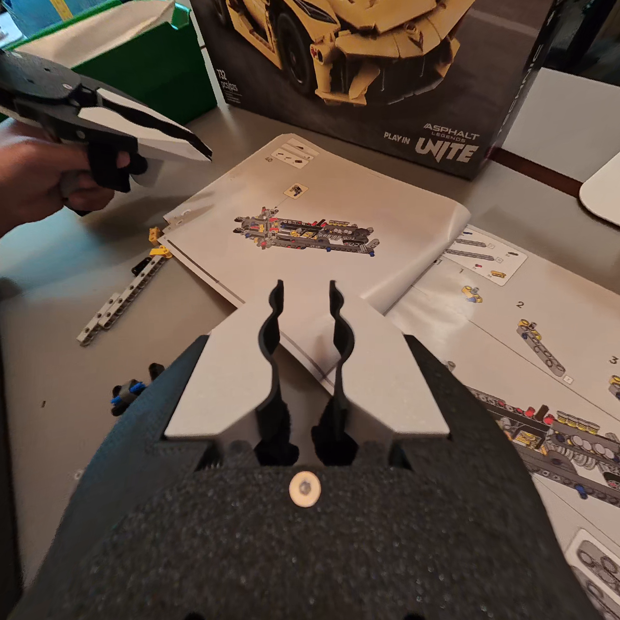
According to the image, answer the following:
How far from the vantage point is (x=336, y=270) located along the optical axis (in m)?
0.215

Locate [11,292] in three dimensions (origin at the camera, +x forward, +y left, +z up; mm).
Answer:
(291, 334, 19)

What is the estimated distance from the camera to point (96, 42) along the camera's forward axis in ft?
0.978

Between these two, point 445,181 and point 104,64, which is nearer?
point 445,181

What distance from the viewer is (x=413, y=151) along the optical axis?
0.887 feet

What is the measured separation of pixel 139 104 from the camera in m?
0.254

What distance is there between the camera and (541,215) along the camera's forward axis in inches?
8.94

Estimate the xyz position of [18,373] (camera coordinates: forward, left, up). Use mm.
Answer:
(239, 267, -58)

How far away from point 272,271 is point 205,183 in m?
0.186

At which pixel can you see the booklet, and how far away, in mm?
(336, 187), 278 mm

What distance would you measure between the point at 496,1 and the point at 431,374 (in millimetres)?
248

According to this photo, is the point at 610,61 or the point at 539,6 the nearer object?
the point at 539,6

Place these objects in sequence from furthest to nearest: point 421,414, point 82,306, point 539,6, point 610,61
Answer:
point 610,61, point 82,306, point 539,6, point 421,414

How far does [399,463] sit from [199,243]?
27.1 centimetres

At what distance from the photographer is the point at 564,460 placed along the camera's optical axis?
0.147m

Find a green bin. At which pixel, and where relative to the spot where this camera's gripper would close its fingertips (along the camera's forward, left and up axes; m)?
[134, 56], offset (0.160, 0.210, 0.289)

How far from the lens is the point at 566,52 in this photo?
112.7cm

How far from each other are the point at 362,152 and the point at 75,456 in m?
0.393

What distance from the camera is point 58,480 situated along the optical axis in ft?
0.623
